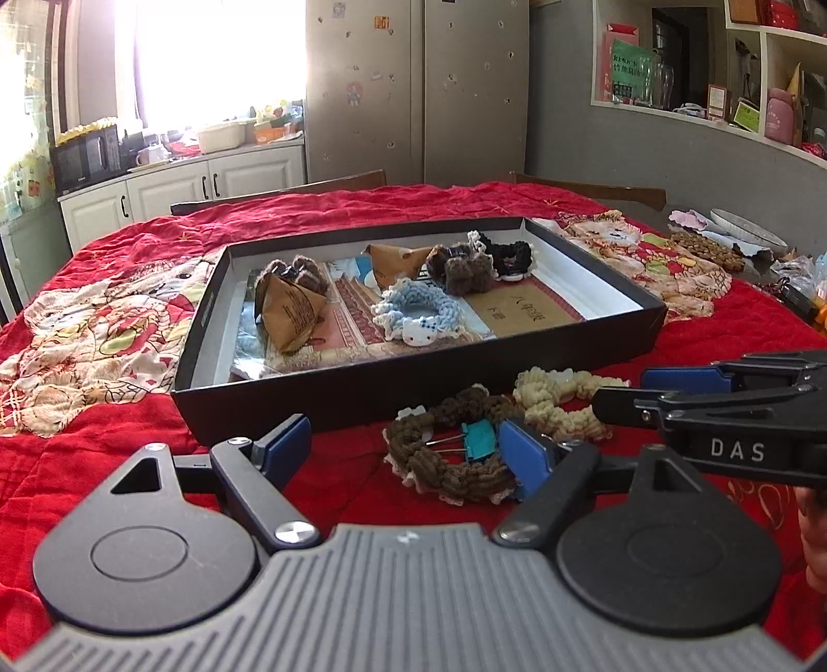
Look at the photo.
[INFO] measured depth of the pale blue crochet scrunchie @ 423,330 (metres): 0.248
[INFO] the pale blue crochet scrunchie @ 423,330 grasp width (metres): 0.062
[INFO] distance from the pale blue crochet scrunchie @ 423,330 to the fridge @ 417,89 (metres): 1.367
